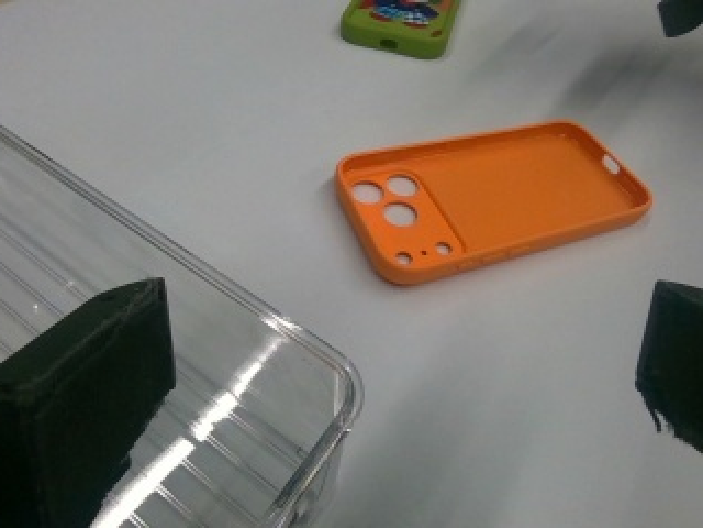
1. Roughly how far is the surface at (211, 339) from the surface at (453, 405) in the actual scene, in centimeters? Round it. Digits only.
10
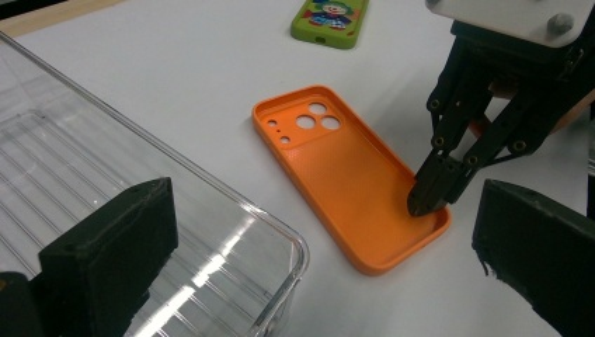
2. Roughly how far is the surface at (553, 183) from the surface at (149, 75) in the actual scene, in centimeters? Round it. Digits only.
35
